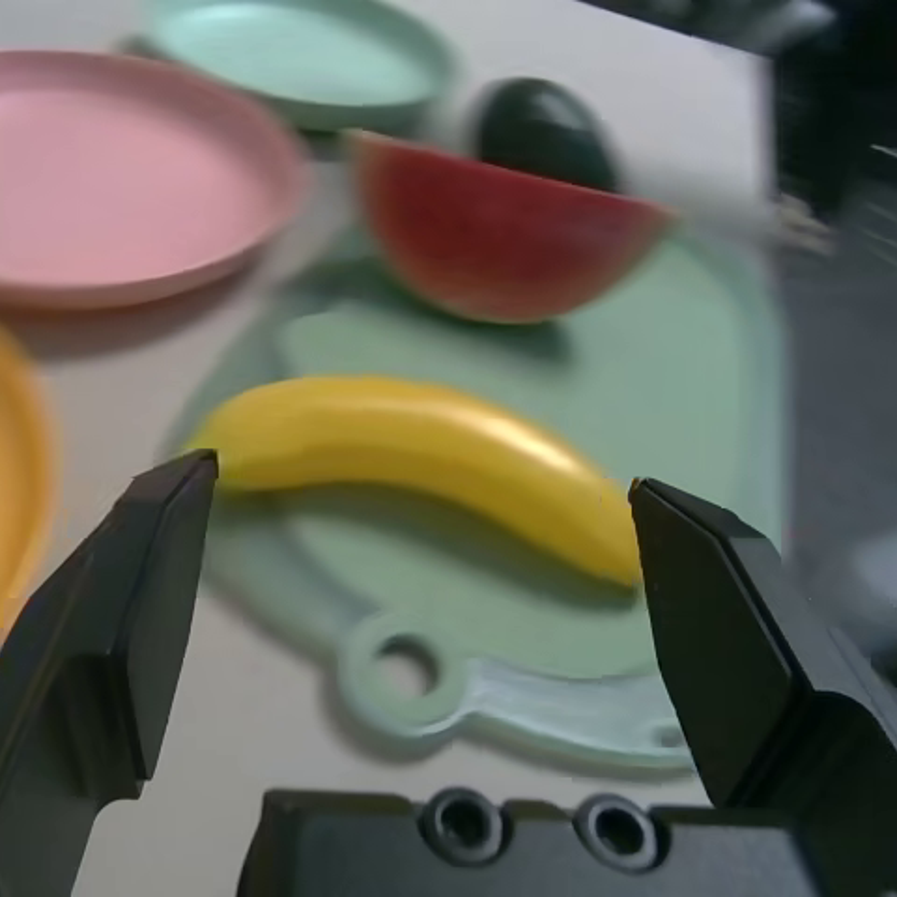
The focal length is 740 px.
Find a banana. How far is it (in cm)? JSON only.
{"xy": [311, 430], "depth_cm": 23.5}
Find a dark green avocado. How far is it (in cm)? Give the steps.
Location: (539, 131)
Edge pixels: (481, 114), (605, 142)
Span in the image = √((605 - 481)² + (142 - 114)²) = 127 px
True span ≈ 6.6 cm
Depth = focal length · true span / span in the image = 740 · 6.6 / 127 = 38.5 cm
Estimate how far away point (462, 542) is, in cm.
25.1
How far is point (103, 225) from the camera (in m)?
0.333
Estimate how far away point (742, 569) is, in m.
0.093
